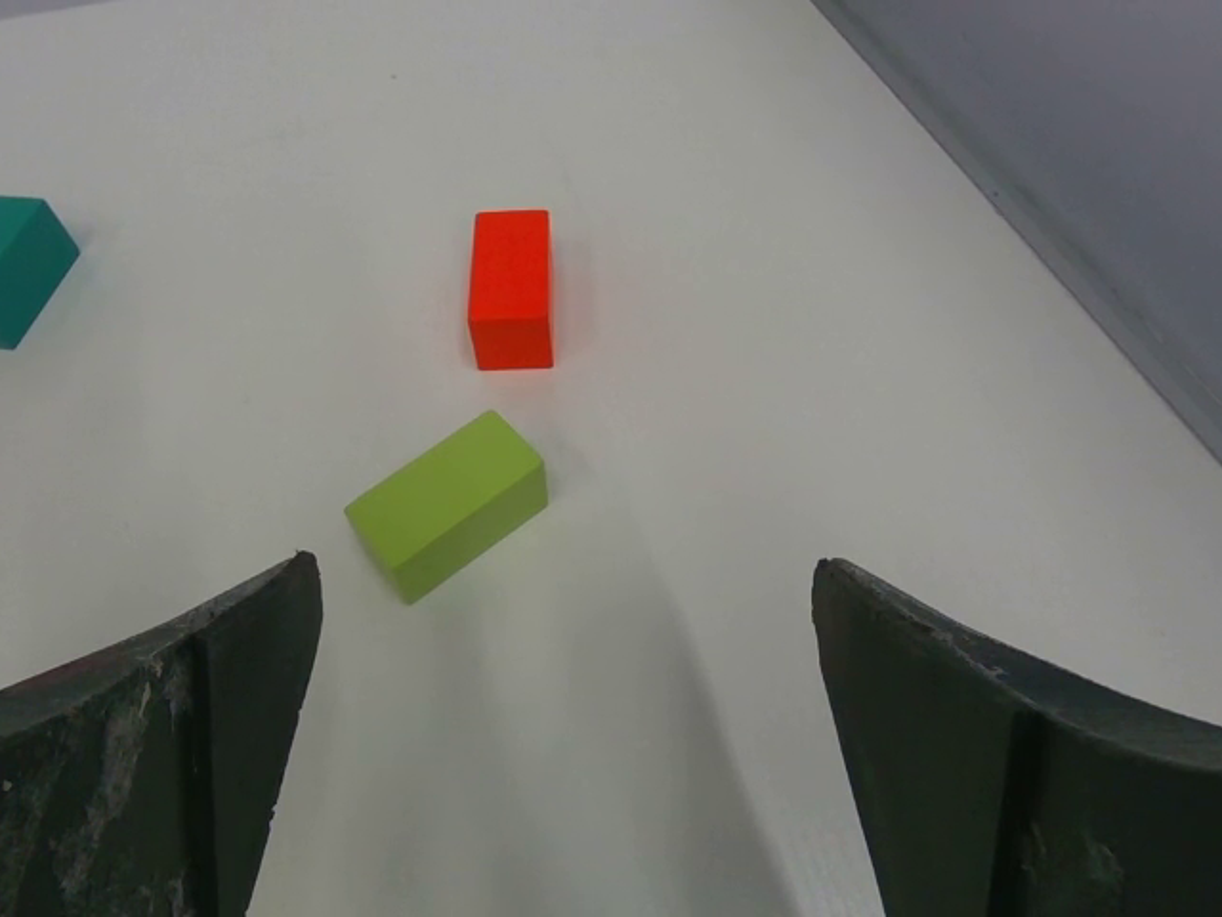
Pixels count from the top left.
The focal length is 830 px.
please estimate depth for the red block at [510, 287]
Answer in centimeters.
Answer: 26.0 centimeters
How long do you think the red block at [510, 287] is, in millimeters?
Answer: 53 millimeters
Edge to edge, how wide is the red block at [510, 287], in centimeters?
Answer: 2.5 centimeters
